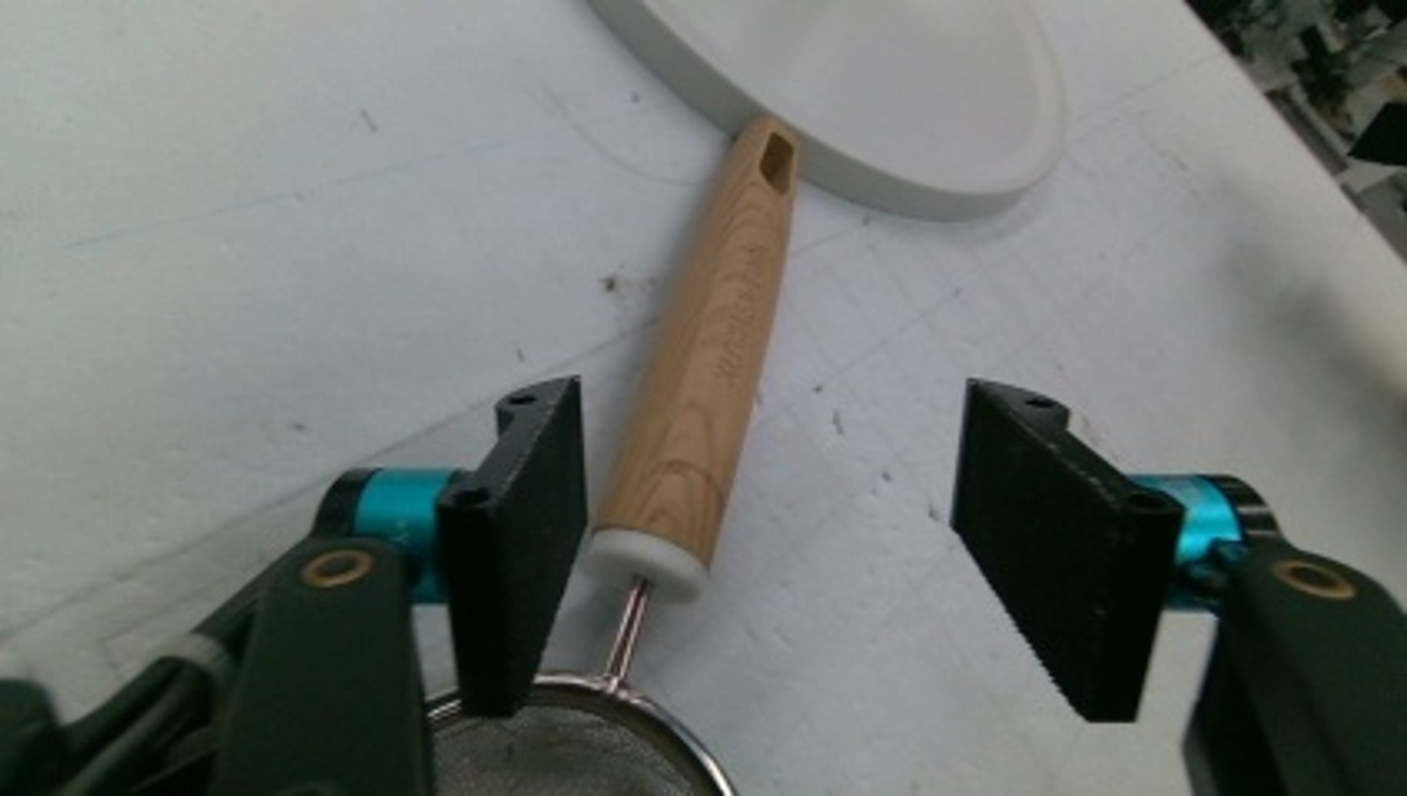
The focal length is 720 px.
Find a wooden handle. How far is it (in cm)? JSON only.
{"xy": [675, 459], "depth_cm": 12.0}
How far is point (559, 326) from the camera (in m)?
0.14
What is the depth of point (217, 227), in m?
0.12
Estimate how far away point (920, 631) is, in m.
0.15
